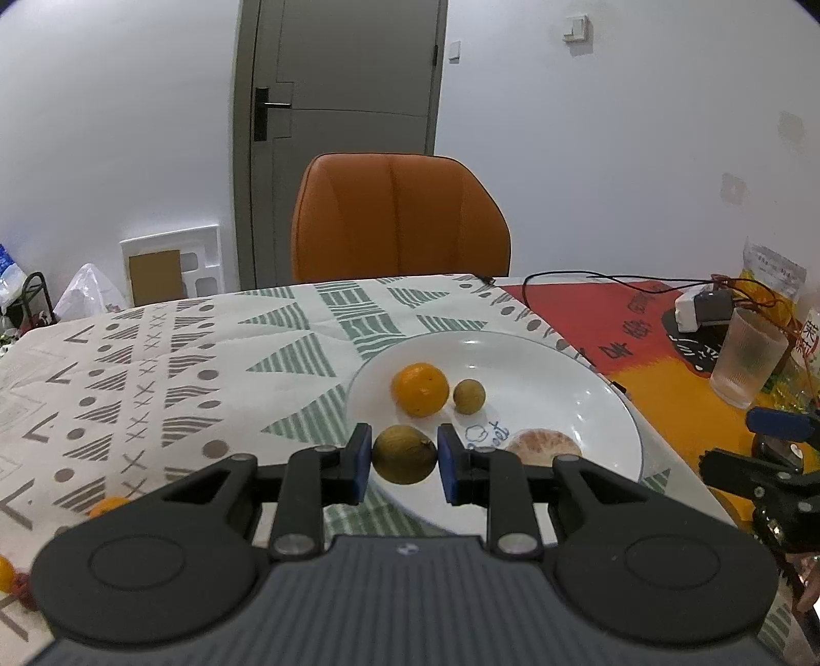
Q1. Suppose the smaller orange fruit located at (419, 389) were placed in the small olive-green round fruit located at (405, 456)'s spot. Would it appear smaller in the camera image than it does now?
A1. No

Q2. Is it correct to say that the smaller orange fruit located at (419, 389) sits farther from the camera than the small olive-green round fruit located at (405, 456)?
A2. Yes

Q3. Suppose a life-size photo of the small olive-green round fruit located at (405, 456) is scaled to the real-world size of the smaller orange fruit located at (419, 389). Does it get enlarged?
A3. Yes

